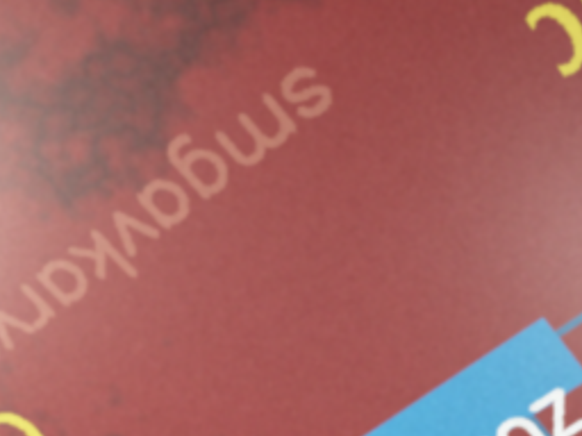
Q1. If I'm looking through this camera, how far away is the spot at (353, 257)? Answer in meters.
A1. 0.342 meters.

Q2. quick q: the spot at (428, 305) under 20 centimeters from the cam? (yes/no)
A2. No.

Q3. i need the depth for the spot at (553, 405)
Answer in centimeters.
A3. 35.5 centimeters.

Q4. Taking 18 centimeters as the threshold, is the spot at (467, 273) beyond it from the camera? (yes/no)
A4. Yes.

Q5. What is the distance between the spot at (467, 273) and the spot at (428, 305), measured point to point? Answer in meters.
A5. 0.018 meters.

